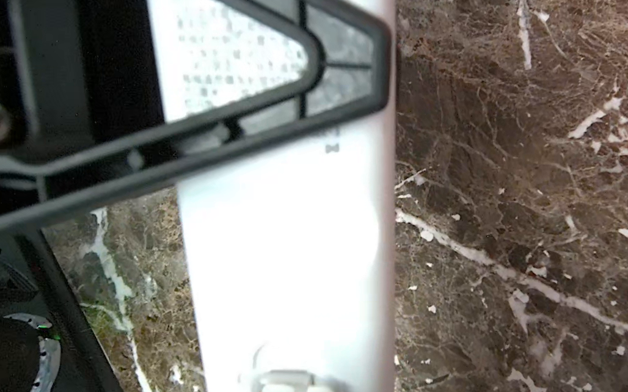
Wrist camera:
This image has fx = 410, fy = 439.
the surface at 531,321 / the surface at 531,96 distance: 135 mm
distance the surface at 311,391 to the surface at 521,261: 164 mm
larger camera distance the surface at 413,253 or the surface at 311,391: The surface at 413,253
farthest of the surface at 531,321 and the surface at 256,232: The surface at 531,321
camera proximity the surface at 531,96 vs the surface at 295,109: The surface at 295,109
